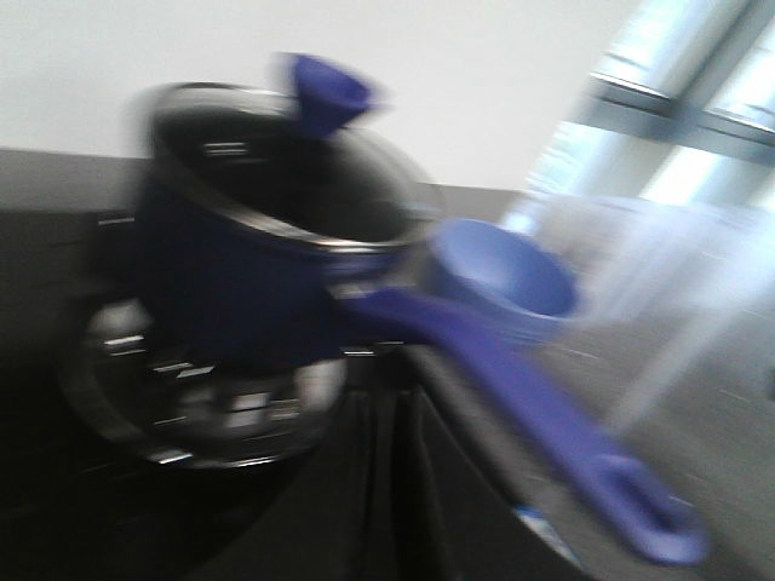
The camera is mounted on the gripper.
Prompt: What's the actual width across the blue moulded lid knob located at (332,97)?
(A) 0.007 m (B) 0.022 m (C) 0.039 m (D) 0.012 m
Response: C

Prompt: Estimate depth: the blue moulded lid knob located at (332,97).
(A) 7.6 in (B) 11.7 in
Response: B

